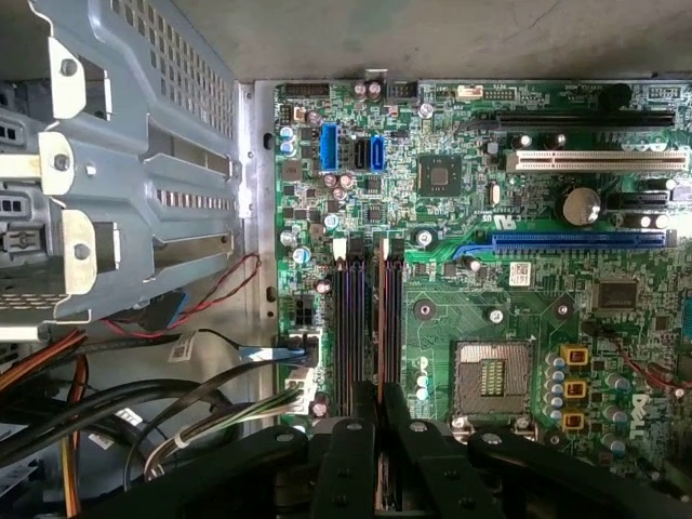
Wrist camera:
Operator: Assess if the spot at (8,325) is at a larger distance from the camera than the spot at (255,158).
Robot: nope
Operator: Work out how far the spot at (274,224) is from the camera's viewpoint.
Robot: I'd say 237mm.
Operator: Is the spot at (598,427) at less than 97mm from the camera?
Robot: nope
